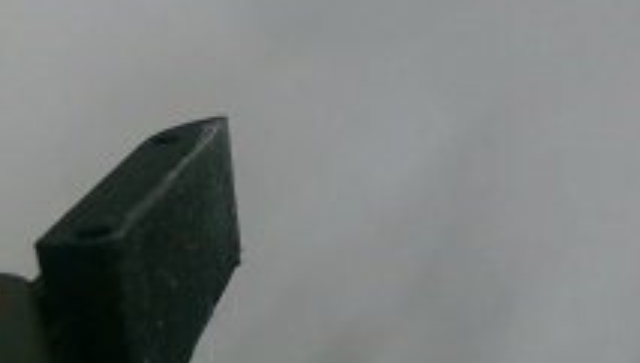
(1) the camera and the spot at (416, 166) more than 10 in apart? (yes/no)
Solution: no
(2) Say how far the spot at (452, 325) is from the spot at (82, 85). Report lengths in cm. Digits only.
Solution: 12.9
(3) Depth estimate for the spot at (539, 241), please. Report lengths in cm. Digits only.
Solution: 17.1
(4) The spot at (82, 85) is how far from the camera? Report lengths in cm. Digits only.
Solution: 20.5
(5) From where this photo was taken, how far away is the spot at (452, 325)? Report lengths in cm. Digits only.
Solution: 16.3
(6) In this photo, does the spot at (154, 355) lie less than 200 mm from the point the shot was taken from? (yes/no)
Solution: yes
